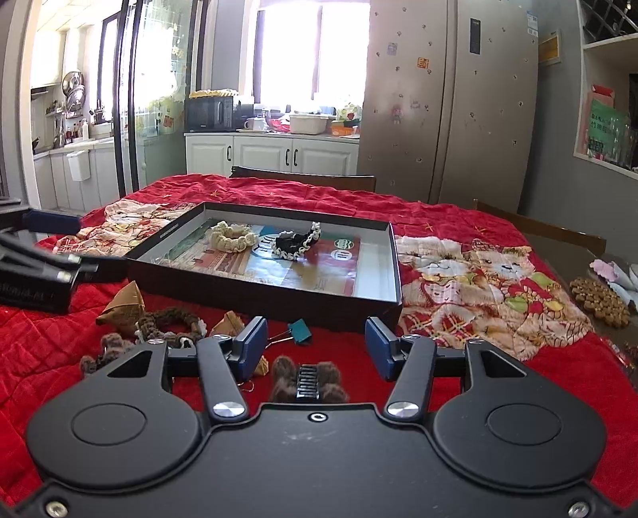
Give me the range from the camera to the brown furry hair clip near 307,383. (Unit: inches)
7.5 inches.

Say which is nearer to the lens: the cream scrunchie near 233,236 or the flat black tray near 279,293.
The flat black tray.

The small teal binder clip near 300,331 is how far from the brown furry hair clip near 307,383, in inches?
3.3 inches.

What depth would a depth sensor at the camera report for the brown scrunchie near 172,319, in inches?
10.4 inches.

